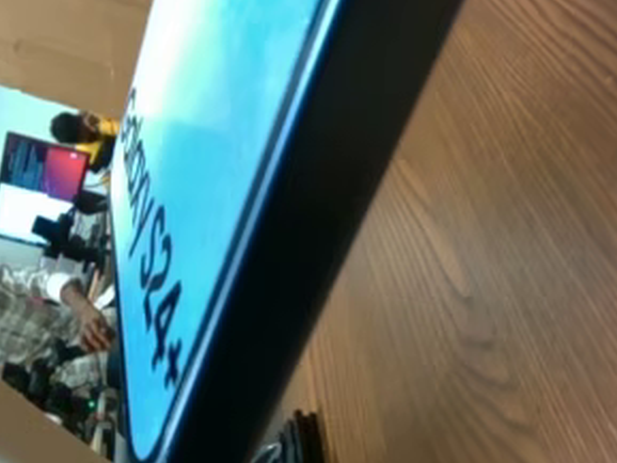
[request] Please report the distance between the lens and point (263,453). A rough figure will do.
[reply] roughly 61 centimeters
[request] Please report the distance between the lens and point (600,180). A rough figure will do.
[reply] roughly 39 centimeters
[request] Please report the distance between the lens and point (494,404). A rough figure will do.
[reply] roughly 40 centimeters
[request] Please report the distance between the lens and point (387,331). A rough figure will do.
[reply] roughly 53 centimeters
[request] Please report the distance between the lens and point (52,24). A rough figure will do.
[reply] roughly 78 centimeters
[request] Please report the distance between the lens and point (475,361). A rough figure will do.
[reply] roughly 43 centimeters
